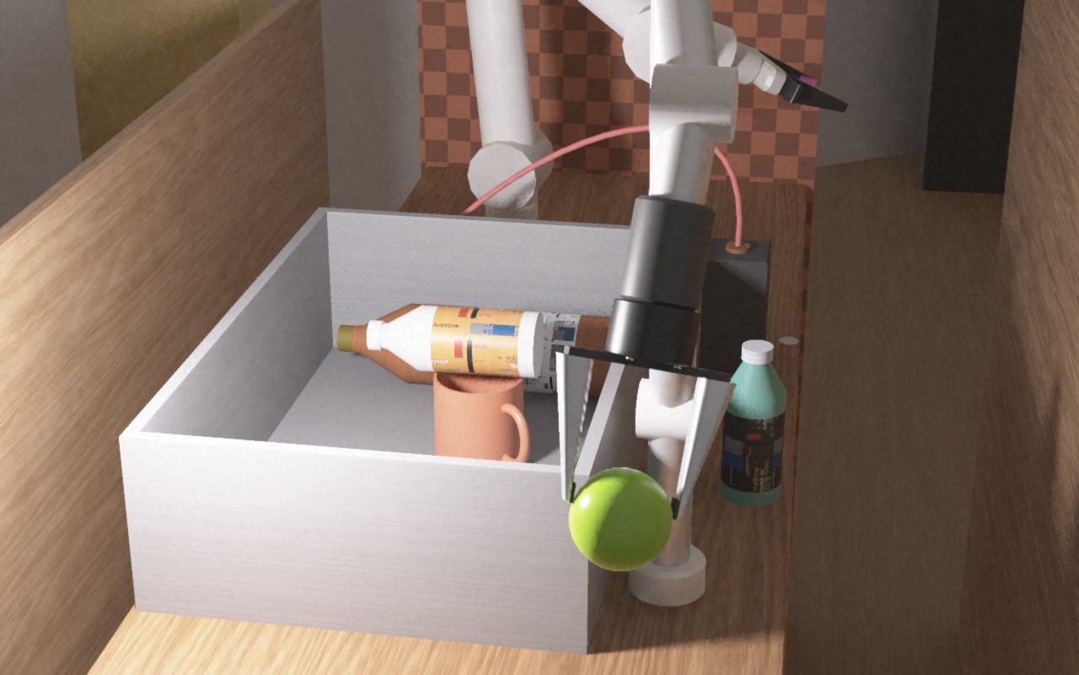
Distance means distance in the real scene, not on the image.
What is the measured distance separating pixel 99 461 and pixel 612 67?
41.94 inches

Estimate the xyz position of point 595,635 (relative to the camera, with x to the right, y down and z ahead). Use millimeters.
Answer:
(48, 256, 1566)

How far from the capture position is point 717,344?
6.756 ft

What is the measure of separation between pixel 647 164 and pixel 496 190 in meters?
0.649

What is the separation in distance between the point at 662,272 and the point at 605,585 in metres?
0.477

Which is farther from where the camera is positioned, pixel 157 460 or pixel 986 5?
pixel 986 5

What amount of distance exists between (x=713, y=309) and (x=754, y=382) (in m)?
0.313

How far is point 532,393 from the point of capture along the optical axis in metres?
2.012

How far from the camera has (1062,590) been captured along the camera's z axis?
6.275 ft

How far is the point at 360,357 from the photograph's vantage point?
6.898 ft

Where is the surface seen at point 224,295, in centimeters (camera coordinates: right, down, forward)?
(-40.4, -5.4, 234.2)

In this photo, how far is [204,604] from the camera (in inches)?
62.44

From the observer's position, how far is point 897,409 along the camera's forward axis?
3.732 meters

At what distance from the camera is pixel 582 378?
126.0 cm

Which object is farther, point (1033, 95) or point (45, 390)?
point (1033, 95)

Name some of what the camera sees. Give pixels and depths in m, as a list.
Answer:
- bottle [464,340]: 1.780 m

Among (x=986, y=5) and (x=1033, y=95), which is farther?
(x=986, y=5)

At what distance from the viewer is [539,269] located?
6.717ft
